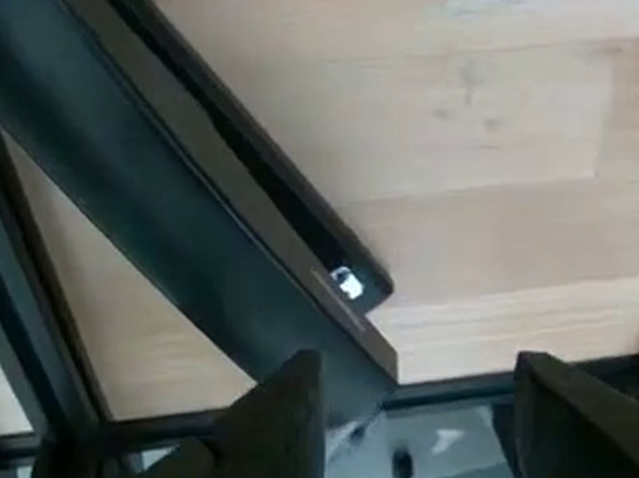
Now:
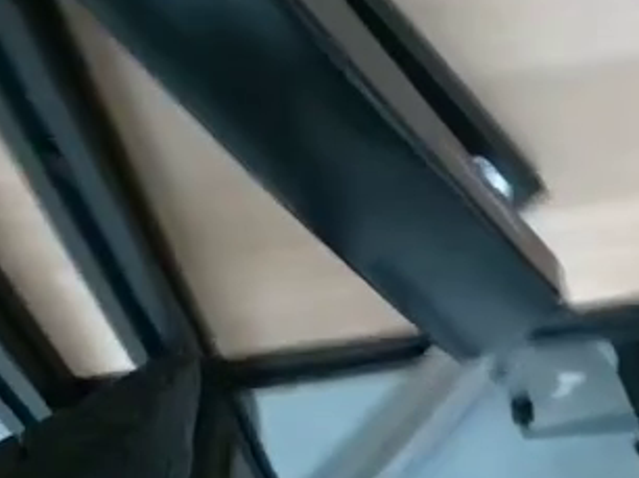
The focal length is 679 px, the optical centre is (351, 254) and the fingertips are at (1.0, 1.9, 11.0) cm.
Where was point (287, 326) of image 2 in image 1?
[172, 397]
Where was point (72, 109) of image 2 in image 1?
out of view
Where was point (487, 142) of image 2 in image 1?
[347, 254]
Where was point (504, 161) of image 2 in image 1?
[360, 269]
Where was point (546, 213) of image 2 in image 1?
[393, 307]
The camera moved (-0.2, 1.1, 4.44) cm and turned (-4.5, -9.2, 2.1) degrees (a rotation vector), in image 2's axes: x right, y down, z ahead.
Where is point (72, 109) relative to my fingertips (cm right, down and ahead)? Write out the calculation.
Same point in image 1: out of view, so can't triangulate
Depth by eye ≈ 16.8 cm
Right of the camera = (x − centre x) × depth ÷ focal length = (72 − 351) × 16.8 ÷ 679 = -6.9 cm
Down from the camera = (y − centre y) × depth ÷ focal length = (109 − 254) × 16.8 ÷ 679 = -3.6 cm
From the fingertips = (right, down, depth) − fingertips = (-6.9, -3.6, 16.8) − (1.0, 1.9, 11.0) = (-7.9, -5.5, 5.8) cm
Between the fingers? no
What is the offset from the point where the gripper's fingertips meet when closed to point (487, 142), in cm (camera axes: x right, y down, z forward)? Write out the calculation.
Same point in image 1: (347, 254)
Lens distortion: small
With the camera's turn undone = (347, 254) rotated by (4.5, 9.2, -2.1) degrees = (456, 198)
Disparity in y = 198 − 142 = 56 px
Pixels from centre = 198 − 254 = -56 px
Depth = (focal length × move down − pixels from centre × move ahead) ÷ disparity = (679 × 1.1 − (-56) × 4.44) ÷ 56 = (746.9 − (-248.64)) ÷ 56 = 995.54 ÷ 56 = 17.8 cm
Right of the camera = (x − centre x) × depth ÷ focal length = (487 − 351) × 17.8 ÷ 679 = 3.6 cm
Down from the camera = (y − centre y) × depth ÷ focal length = (142 − 254) × 17.8 ÷ 679 = -2.9 cm
From the fingertips = (right, down, depth) − fingertips = (3.6, -2.9, 17.8) − (1.0, 1.9, 11.0) = (2.6, -4.8, 6.8) cm
Between the fingers? no
